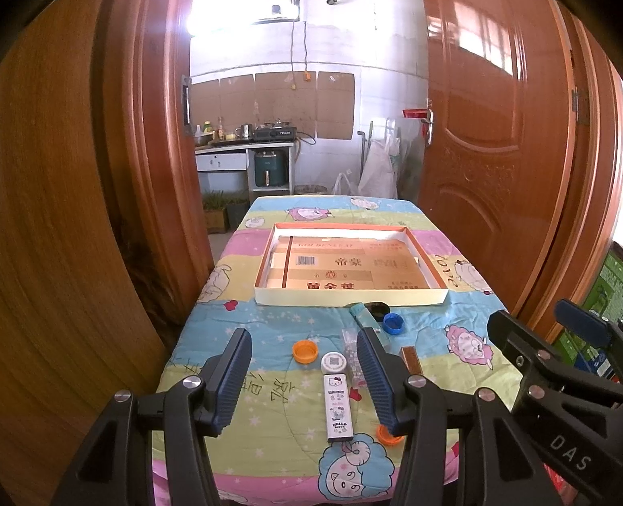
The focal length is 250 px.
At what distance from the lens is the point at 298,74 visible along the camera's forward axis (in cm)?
180.1

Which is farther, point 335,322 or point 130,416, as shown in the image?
point 335,322

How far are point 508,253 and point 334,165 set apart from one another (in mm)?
1820

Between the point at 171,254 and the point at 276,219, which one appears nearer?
the point at 171,254

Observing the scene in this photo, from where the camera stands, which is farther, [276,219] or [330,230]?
[276,219]

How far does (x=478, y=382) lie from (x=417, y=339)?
0.108 metres

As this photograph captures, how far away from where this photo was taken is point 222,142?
165.1cm

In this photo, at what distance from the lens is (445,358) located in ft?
0.881

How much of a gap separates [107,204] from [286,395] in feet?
1.045

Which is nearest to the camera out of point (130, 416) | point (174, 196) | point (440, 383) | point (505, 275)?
point (130, 416)

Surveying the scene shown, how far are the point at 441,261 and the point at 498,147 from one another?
0.507 m

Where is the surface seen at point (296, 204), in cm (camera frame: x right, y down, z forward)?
(-4.6, -15.1, 75.3)

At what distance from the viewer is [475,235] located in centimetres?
76.9

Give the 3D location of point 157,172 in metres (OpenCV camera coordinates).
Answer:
(-0.197, -0.108, 0.264)

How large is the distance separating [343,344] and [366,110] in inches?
88.90

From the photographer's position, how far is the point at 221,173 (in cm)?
201.4

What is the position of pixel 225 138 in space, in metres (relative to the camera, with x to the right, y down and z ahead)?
(-0.766, -1.039, 1.966)

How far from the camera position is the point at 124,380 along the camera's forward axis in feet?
0.616

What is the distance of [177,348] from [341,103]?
2280 mm

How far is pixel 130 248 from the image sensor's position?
265 millimetres

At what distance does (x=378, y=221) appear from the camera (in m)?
0.649

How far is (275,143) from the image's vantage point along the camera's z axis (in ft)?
5.366

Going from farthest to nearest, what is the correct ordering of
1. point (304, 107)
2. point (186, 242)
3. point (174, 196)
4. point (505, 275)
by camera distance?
point (304, 107) > point (505, 275) > point (186, 242) > point (174, 196)
